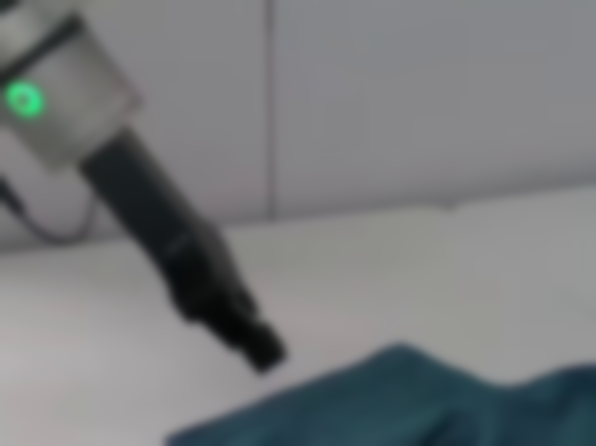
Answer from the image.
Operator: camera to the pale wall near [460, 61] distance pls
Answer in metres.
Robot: roughly 0.83 metres
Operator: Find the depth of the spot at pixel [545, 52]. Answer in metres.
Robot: roughly 0.86 metres
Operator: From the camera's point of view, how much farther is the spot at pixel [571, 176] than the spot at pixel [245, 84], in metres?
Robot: roughly 0.15 metres
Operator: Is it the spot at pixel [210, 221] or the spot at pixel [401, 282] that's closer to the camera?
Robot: the spot at pixel [401, 282]
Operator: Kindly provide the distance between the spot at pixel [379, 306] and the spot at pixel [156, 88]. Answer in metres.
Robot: roughly 0.28 metres
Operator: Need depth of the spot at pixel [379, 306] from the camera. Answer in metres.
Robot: roughly 0.67 metres
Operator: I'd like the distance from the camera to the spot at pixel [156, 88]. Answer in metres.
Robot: roughly 0.76 metres
